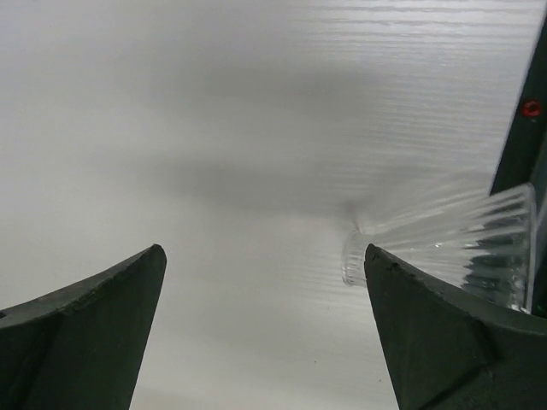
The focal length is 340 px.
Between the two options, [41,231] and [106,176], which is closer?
[106,176]

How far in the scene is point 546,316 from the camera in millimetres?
184

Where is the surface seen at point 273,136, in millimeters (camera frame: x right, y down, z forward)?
(0, -41, 190)

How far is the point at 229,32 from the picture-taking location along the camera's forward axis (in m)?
0.173

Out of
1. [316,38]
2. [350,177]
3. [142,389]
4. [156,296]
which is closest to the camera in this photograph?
[156,296]

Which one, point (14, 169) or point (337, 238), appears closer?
point (337, 238)

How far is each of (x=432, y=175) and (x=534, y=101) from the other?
0.183 ft

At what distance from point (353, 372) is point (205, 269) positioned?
0.437ft

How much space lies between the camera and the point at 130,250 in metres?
0.245

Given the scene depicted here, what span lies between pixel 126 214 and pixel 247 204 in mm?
90

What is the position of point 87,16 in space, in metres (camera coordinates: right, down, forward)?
(-0.104, -0.107, 0.186)

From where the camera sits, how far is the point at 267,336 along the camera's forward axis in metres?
0.250

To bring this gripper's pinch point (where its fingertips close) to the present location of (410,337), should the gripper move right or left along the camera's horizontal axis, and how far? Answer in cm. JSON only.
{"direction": "right", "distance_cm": 4.6}

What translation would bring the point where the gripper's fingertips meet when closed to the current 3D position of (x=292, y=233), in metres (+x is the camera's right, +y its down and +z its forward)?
(0.016, -0.004, 0.063)

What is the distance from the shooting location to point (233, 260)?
229 millimetres

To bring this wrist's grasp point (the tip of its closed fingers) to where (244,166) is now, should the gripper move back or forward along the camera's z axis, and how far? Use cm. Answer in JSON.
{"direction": "forward", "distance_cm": 5.2}

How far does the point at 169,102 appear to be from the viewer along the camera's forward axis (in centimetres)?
19.5

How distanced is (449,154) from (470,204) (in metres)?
0.031

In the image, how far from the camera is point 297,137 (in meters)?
0.187

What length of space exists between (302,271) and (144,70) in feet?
0.510

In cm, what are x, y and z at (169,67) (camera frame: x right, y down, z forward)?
(-5.8, -7.9, 18.7)

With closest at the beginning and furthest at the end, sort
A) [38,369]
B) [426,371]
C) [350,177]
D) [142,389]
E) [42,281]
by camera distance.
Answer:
1. [38,369]
2. [426,371]
3. [350,177]
4. [42,281]
5. [142,389]

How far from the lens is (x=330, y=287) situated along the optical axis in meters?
0.221

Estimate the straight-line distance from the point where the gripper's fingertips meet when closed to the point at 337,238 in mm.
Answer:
72

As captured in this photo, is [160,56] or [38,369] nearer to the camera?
[38,369]

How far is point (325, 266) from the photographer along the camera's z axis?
0.216 metres

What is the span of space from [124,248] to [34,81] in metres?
0.122
